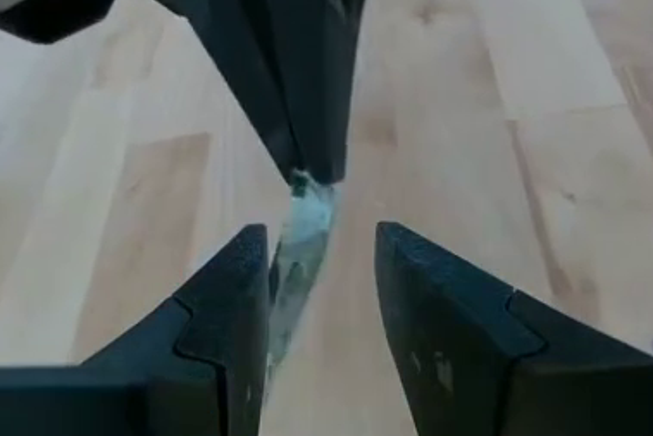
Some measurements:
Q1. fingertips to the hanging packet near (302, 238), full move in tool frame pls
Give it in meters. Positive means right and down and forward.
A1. -0.003, -0.002, -0.002

